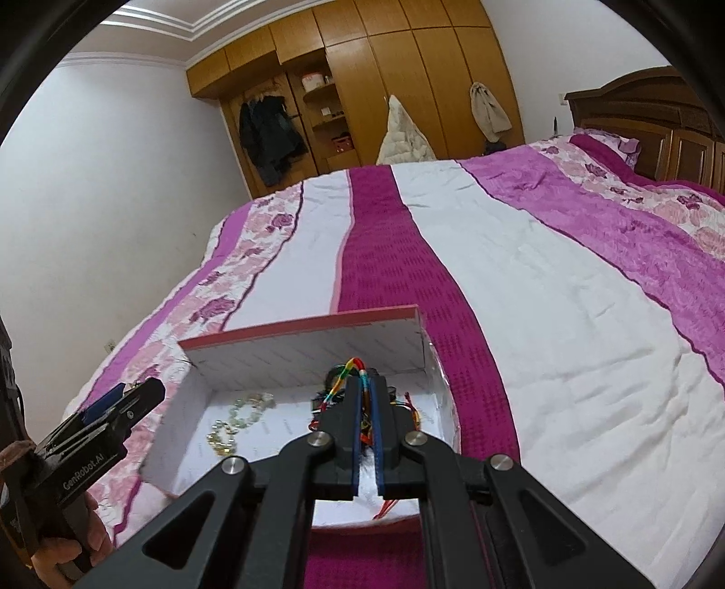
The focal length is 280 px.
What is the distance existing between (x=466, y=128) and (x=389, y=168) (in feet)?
5.284

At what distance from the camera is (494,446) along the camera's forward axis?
0.593 feet

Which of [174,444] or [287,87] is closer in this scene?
[174,444]

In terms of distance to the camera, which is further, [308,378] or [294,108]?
[294,108]

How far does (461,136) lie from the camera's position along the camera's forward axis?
1995 millimetres

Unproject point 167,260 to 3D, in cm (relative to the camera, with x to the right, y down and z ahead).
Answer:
(-148.1, -40.9, 170.6)

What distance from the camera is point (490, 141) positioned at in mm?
1916

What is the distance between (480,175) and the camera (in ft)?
2.821

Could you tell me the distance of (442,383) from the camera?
200mm

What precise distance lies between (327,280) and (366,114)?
2.210m

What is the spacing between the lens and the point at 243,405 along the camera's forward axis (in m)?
0.287

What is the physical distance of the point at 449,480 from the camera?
5.9cm

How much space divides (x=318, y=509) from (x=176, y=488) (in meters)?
0.163

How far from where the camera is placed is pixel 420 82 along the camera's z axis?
1.736 meters

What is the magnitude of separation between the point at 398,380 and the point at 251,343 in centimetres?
15.2

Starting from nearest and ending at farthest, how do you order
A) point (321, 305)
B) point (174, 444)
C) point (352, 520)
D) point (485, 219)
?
point (352, 520), point (174, 444), point (321, 305), point (485, 219)

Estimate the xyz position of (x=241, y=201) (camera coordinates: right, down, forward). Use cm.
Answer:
(-136.1, -126.6, 273.1)

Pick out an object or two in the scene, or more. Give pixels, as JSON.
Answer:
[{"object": "rainbow cord bracelet", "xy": [351, 367]}]
